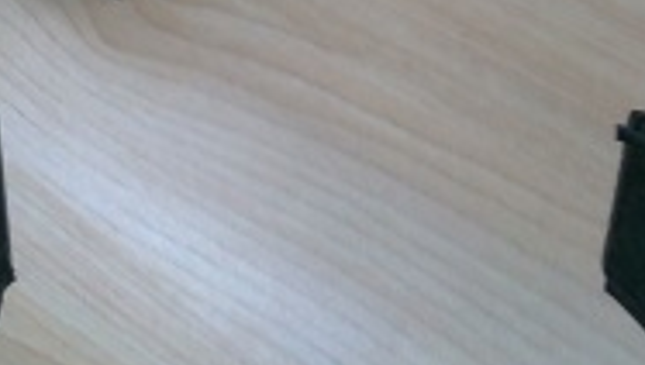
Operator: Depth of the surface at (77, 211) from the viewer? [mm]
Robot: Looks like 205mm.
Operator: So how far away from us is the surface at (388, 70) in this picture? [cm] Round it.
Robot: Maybe 22cm.
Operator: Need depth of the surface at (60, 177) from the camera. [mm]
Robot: 210mm.
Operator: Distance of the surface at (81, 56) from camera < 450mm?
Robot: Yes.
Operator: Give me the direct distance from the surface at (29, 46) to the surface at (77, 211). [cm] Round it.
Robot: Estimated: 6cm.
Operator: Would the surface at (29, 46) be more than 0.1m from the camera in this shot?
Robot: Yes.
